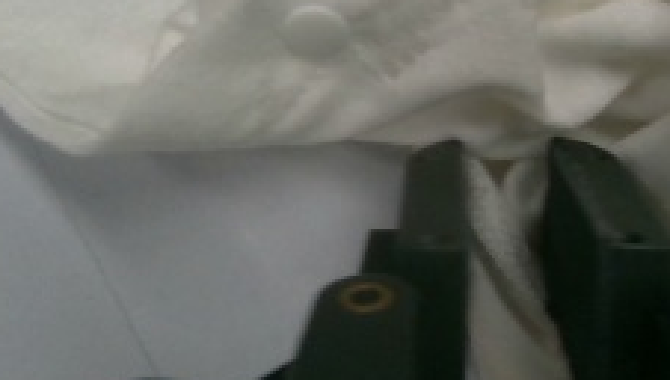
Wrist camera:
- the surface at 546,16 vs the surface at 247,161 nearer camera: surface at 546,16
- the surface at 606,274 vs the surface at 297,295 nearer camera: surface at 606,274
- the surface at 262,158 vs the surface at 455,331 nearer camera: surface at 455,331
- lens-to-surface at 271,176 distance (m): 0.121
